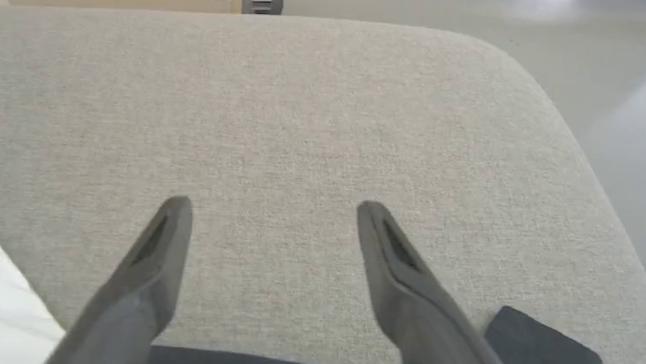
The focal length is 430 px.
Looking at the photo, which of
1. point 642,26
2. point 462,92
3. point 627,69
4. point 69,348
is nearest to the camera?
point 69,348

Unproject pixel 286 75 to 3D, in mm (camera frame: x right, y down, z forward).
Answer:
(-27, -78, 310)

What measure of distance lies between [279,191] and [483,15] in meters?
0.954

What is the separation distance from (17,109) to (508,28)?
102.5cm

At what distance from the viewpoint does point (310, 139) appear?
0.909 ft

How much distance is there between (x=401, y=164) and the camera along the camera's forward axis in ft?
0.933

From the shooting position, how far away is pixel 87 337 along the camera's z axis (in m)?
0.065

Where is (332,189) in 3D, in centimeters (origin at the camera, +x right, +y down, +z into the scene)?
(0.6, 0.5, 25.8)

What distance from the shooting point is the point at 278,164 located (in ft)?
0.850

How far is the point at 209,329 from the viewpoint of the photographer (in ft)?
0.646

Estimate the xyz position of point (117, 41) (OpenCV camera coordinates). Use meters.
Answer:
(-0.156, -0.107, 0.302)

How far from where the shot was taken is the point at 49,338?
0.175m

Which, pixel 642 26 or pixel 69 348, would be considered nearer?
pixel 69 348

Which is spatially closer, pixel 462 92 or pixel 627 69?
pixel 462 92

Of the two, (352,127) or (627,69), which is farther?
(627,69)

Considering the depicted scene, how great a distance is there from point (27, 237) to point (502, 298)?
257 mm

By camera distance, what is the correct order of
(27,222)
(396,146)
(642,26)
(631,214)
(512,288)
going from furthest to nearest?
(642,26) > (631,214) > (396,146) > (512,288) > (27,222)

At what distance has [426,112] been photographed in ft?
1.048

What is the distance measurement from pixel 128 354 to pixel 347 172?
208mm

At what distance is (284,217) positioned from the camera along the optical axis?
239 mm

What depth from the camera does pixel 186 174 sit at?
0.240m

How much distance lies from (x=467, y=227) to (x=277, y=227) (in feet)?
0.381

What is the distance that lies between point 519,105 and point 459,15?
2.471 ft
